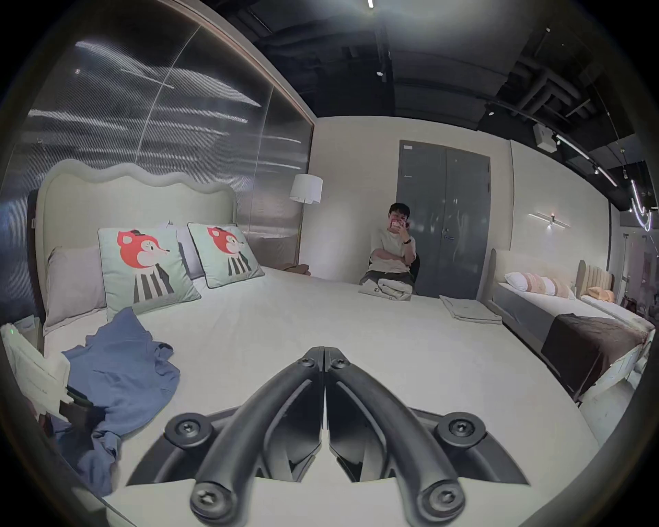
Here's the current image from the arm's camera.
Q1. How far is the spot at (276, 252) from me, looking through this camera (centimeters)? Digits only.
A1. 236.9

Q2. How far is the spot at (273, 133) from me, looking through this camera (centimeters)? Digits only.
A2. 188.4

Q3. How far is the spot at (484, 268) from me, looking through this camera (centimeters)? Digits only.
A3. 226.4

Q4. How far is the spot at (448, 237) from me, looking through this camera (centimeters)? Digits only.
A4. 239.7

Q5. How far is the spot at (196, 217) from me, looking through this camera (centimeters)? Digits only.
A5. 113.7

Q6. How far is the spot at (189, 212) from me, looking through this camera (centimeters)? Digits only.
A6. 107.7

